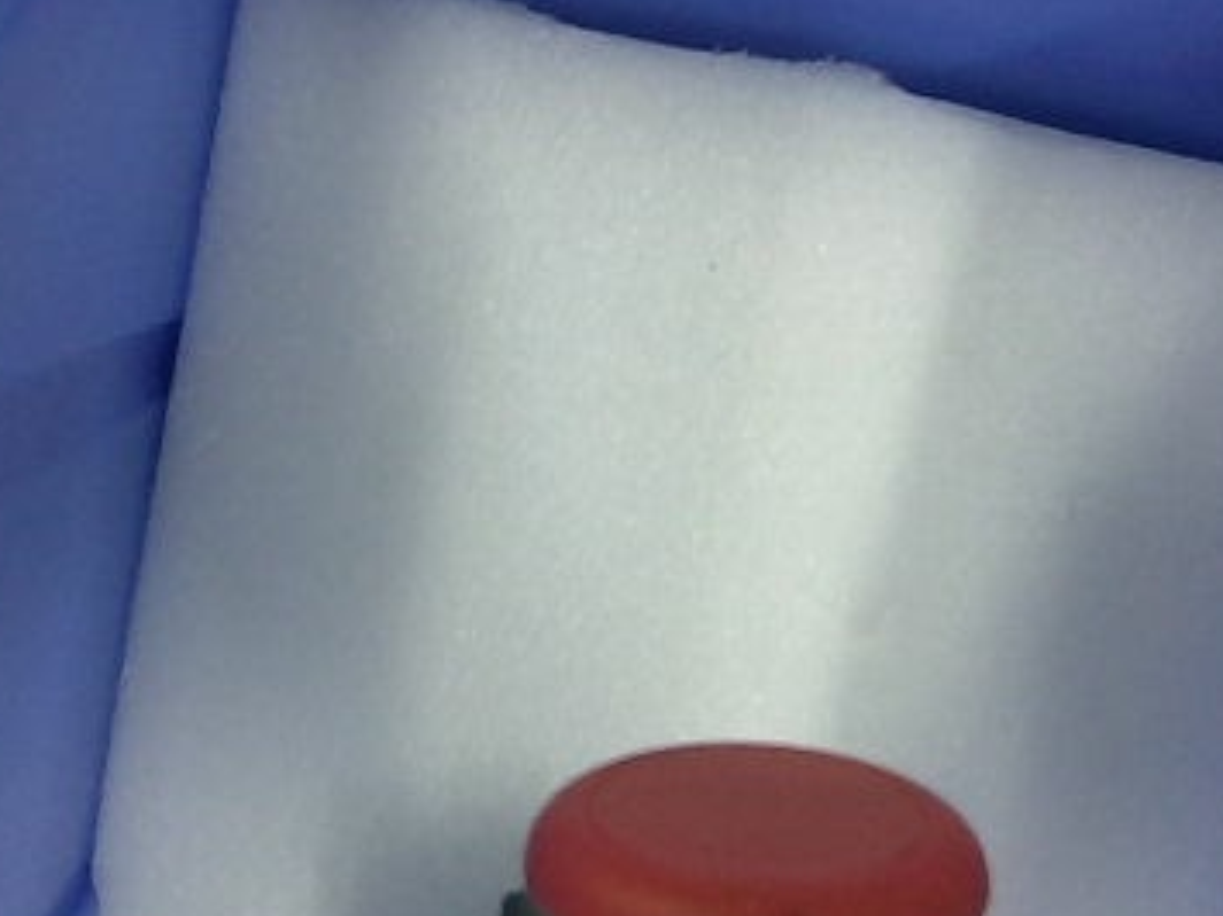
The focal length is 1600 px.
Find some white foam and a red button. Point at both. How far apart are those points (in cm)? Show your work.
White foam: pixel (645, 394), depth ~ 23.1 cm
Red button: pixel (742, 876), depth ~ 12.9 cm
Offset across the image ~ 4.1 cm
Depth offset = 23.1 - 12.9 = 10.2 cm
Total distance = sqrt(offset across the image**2 + depth offset**2) = sqrt(4.1**2 + 10.2**2) = 11.0 cm
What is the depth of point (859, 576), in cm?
23.7
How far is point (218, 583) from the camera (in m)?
0.230
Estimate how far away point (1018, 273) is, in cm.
23.1
